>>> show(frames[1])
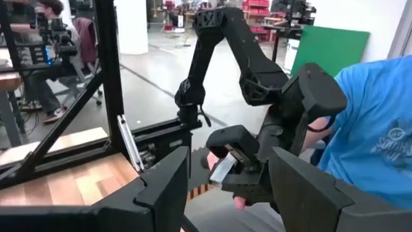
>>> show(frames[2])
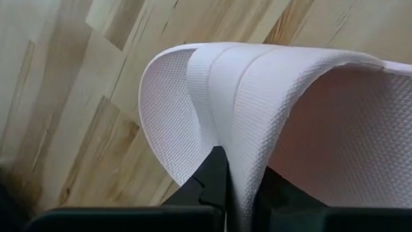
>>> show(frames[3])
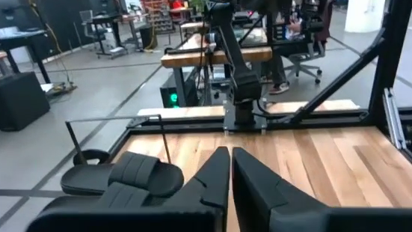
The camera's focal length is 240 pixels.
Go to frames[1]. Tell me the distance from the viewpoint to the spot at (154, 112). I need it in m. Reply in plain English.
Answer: 3.02 m from the camera.
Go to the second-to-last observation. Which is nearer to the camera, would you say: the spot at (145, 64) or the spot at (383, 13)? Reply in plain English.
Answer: Closer: the spot at (383, 13)
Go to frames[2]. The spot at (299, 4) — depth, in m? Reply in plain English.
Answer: The spot at (299, 4) sits about 0.14 m away.
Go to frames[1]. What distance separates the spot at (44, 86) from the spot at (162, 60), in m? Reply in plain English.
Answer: roughly 2.78 m
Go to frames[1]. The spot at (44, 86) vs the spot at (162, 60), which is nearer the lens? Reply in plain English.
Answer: It looks like the spot at (44, 86) is nearer.
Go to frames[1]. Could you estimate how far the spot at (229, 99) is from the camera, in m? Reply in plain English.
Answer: Maybe 3.79 m.
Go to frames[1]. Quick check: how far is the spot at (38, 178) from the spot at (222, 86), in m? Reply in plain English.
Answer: Just about 3.91 m.
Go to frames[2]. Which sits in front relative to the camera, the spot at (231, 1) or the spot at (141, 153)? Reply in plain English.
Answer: Closer: the spot at (231, 1)
